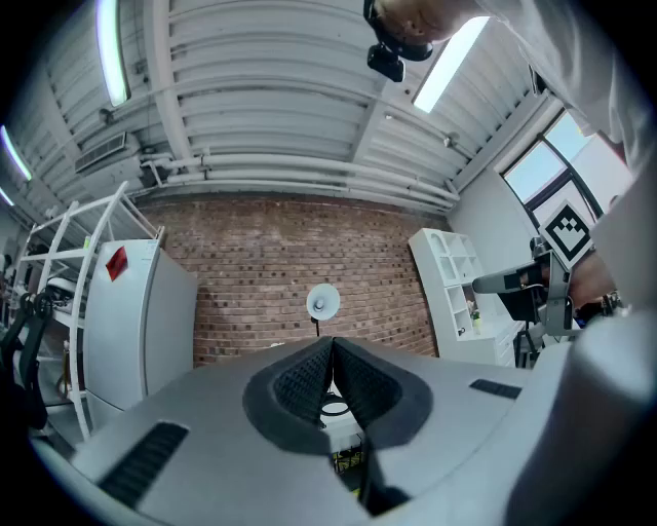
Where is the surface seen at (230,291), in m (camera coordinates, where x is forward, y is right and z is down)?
(1.075, -0.777, 0.236)

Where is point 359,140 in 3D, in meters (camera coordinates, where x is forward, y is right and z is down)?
(1.373, 0.313, -1.274)

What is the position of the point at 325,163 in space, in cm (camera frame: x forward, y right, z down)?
(134.5, -4.0, -93.5)

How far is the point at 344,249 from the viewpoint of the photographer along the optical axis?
1.50 metres

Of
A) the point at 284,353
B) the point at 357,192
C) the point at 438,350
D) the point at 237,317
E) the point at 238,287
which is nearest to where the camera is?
the point at 284,353

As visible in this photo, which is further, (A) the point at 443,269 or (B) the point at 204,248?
(A) the point at 443,269

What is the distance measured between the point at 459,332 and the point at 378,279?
0.96 metres

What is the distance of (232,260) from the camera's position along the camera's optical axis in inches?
46.24

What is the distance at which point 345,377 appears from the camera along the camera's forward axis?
9.0 centimetres

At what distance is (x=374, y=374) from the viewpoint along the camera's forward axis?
0.07 metres

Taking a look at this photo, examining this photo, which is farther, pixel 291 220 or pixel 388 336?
pixel 291 220

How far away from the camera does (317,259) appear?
138.3cm

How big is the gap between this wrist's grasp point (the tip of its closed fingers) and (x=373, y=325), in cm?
129.8

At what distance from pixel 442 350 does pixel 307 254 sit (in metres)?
1.60

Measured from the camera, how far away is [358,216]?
1749 millimetres

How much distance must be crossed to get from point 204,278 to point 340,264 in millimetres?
1173

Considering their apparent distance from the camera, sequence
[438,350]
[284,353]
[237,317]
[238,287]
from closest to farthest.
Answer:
[284,353] < [237,317] < [238,287] < [438,350]

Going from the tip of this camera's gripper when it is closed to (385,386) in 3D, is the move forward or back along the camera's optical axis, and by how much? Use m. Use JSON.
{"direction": "back", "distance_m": 0.052}

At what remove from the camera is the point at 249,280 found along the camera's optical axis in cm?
115.0

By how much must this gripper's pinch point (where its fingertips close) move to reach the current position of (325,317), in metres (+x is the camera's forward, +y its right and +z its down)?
(0.516, -0.025, 0.186)

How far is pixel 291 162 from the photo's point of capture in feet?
4.16

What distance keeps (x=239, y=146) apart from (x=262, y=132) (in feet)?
1.00

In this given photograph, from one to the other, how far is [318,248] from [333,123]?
133.6 centimetres

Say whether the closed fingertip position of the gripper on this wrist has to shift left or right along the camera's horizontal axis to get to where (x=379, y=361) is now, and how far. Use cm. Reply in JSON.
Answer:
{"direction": "right", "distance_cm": 1.9}

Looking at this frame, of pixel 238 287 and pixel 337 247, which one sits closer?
pixel 238 287

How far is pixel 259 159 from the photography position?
3.855ft

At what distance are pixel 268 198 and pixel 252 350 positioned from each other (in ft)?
4.74
